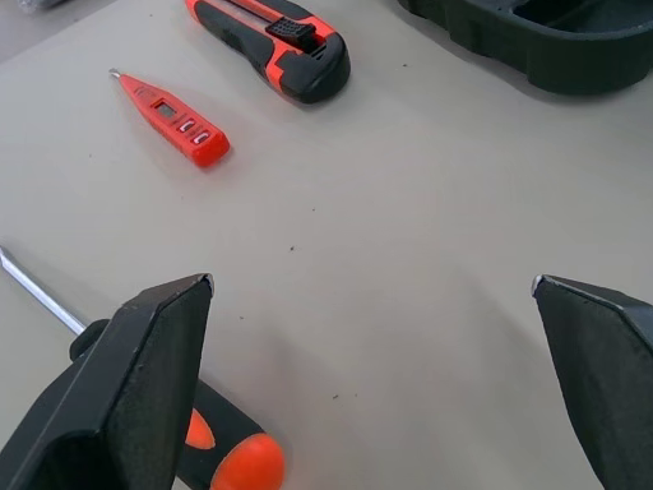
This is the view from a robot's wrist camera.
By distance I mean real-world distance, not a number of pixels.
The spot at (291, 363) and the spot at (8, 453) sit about 9.8 centimeters from each other.
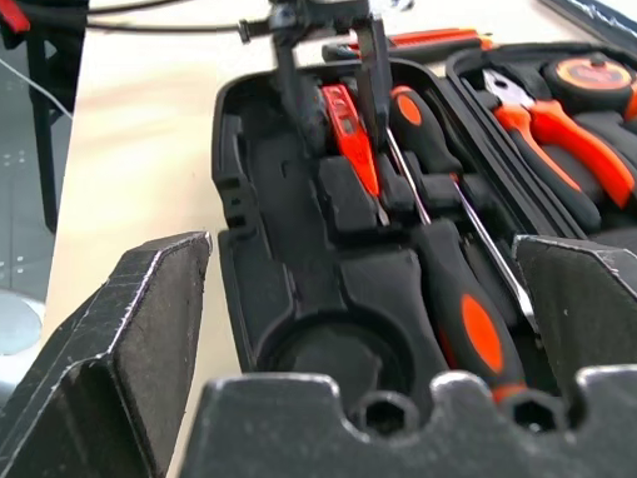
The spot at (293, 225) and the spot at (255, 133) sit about 8.2 centimeters from each other.
